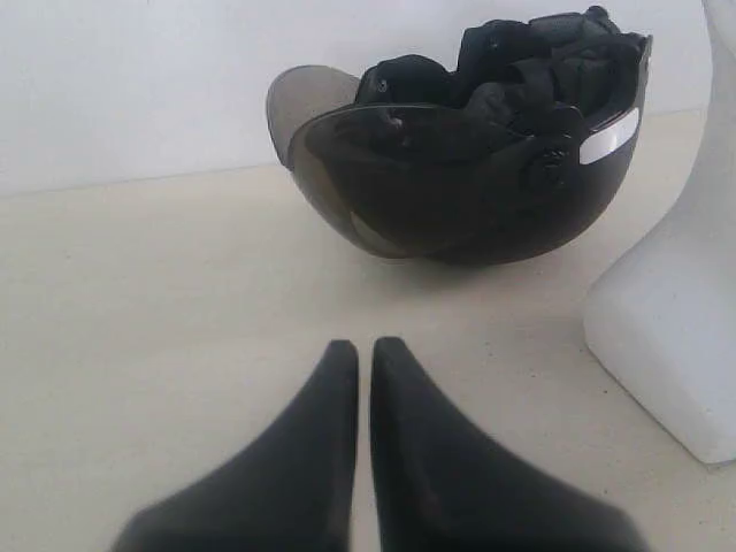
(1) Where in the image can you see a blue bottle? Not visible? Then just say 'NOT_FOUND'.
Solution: NOT_FOUND
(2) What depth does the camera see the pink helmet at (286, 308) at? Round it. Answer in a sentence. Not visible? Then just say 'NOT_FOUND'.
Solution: NOT_FOUND
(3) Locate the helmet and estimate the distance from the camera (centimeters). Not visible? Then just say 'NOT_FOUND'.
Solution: (483, 161), 33 centimeters
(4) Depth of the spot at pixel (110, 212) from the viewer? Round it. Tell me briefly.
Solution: About 61 centimeters from the camera.
